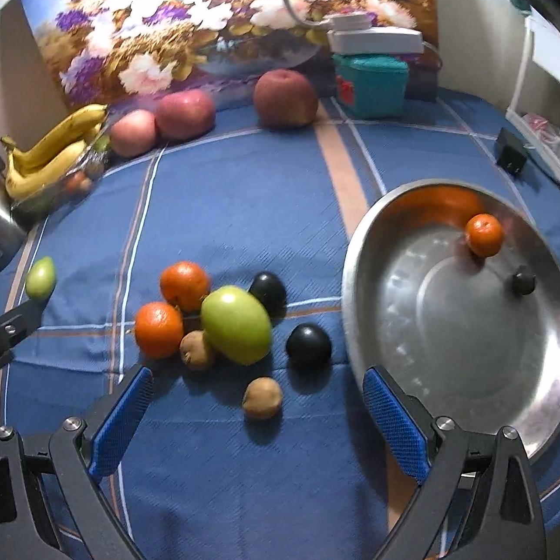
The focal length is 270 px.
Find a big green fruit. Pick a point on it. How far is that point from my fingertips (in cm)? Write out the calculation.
Where the fingertips would meet: pixel (258, 366), depth ≈ 12.9 cm
Big green fruit: pixel (236, 325), depth ≈ 15.3 cm
Forward = object depth - fingertip depth = 15.3 - 12.9 = 2.4 cm
Right of the fingertips ≈ -1.2 cm
Down from the fingertips ≈ -1.8 cm
Total distance = √(forward² + right² + down²) = √(2.4² + (-1.2)² + (-1.8)²) = 3.2 cm
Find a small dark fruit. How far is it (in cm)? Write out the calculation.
Location: (309, 346)
Edge pixels: (285, 347), (331, 343)
Size in pixels = √((331 - 285)² + (347 - 343)²) = 46 px
True size ≈ 2.8 cm
Distance from the camera = focal length × true size / size in pixels = 270 × 2.8 / 46 = 16.4 cm
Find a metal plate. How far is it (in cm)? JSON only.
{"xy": [435, 291], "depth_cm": 17.1}
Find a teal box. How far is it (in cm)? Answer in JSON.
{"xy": [372, 83], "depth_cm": 21.8}
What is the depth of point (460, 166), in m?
0.21
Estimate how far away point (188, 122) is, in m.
0.27
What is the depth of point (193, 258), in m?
0.22
